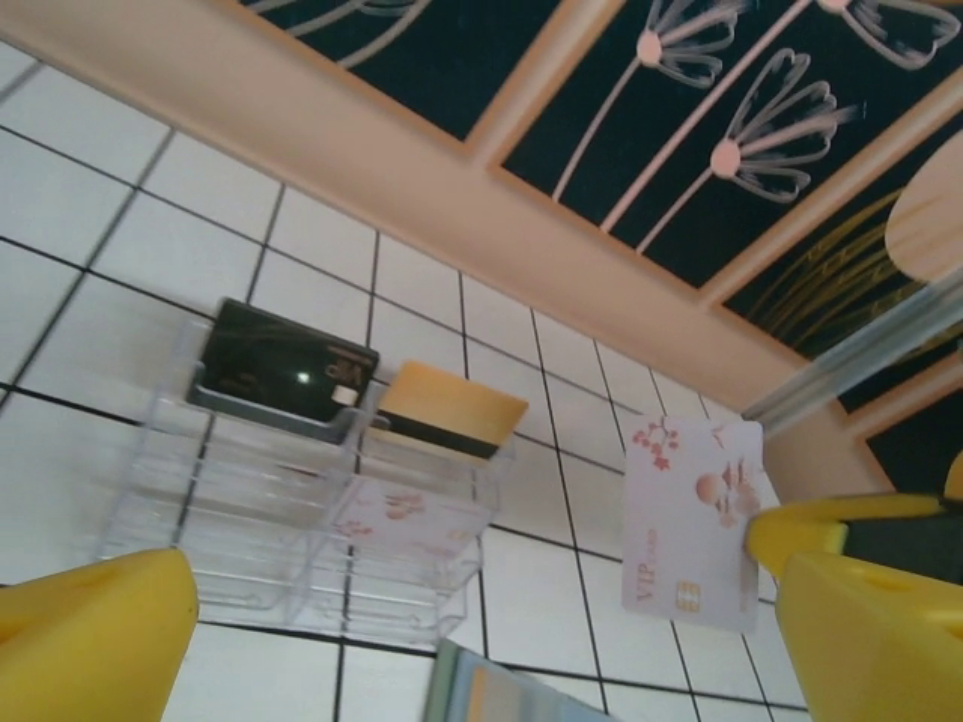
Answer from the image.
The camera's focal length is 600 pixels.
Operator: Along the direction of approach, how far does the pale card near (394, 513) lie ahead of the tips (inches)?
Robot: 7.6 inches
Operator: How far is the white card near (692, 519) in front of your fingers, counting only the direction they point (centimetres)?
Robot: 11.7 centimetres
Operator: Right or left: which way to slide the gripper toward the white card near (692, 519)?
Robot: Right
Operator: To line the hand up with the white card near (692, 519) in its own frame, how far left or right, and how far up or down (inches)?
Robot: Right by 3.3 inches and down by 3.5 inches
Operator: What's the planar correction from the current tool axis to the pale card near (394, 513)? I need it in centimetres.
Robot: Left by 4.9 centimetres and down by 15.1 centimetres
